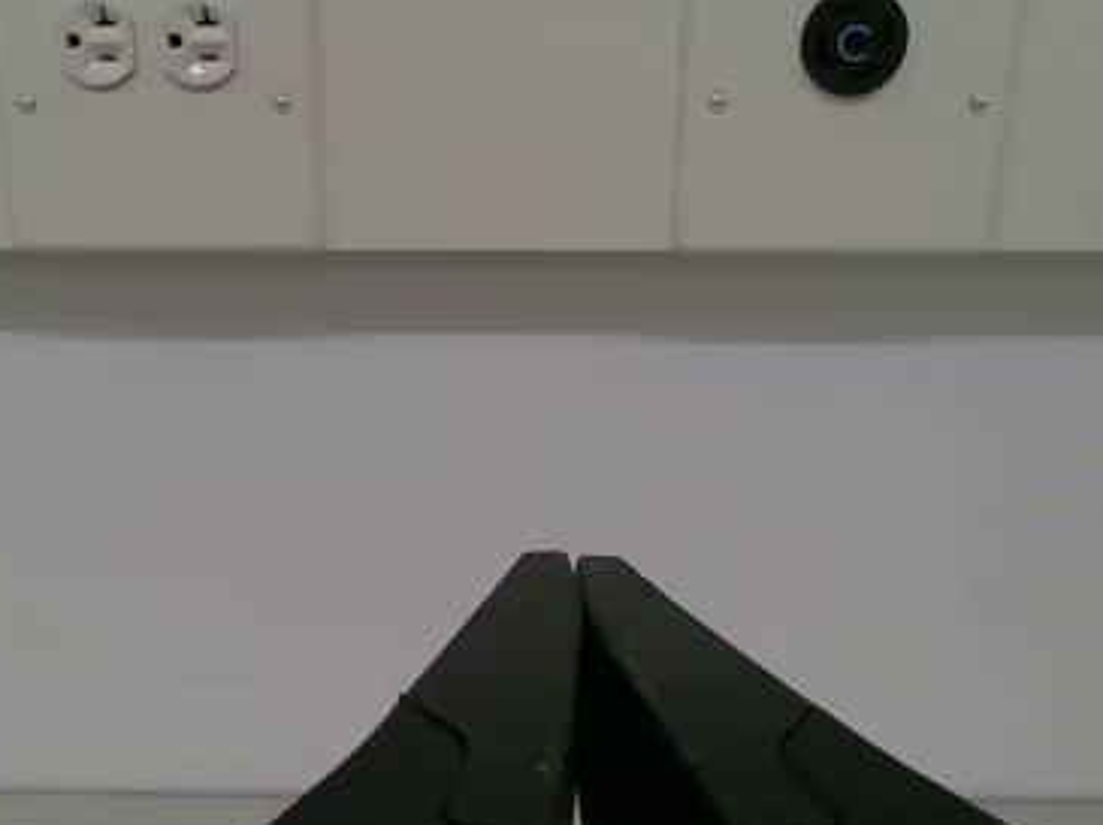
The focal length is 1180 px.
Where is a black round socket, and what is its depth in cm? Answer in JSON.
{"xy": [853, 34], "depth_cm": 38.9}
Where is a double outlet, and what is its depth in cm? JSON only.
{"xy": [101, 34], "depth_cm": 39.0}
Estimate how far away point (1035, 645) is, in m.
0.510
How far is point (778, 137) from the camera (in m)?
0.402
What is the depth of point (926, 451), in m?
0.476
